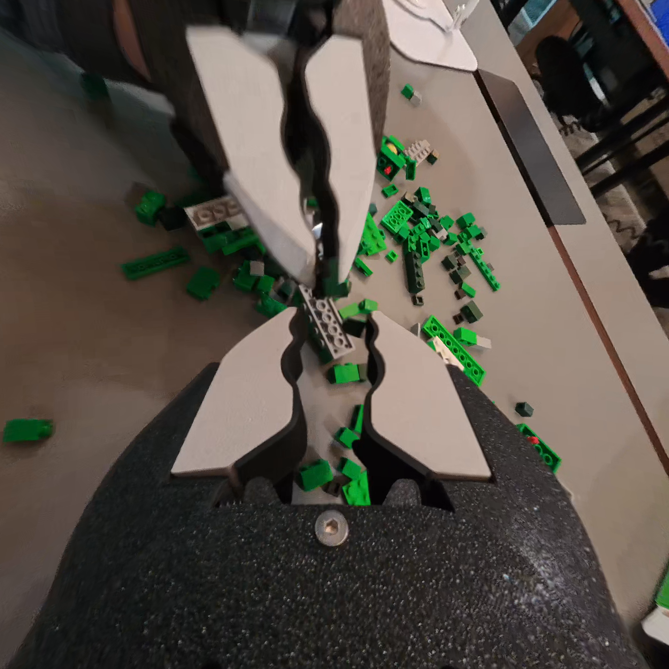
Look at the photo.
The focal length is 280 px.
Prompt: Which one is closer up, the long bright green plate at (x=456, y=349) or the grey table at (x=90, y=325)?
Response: the grey table

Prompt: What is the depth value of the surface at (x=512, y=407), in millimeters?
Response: 231 millimeters

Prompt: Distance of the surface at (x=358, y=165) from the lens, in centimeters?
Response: 12 centimeters

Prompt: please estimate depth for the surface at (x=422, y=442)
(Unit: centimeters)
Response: 7 centimeters

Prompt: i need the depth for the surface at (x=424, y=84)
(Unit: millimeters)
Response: 325 millimeters

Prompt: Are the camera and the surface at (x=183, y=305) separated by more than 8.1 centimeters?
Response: yes

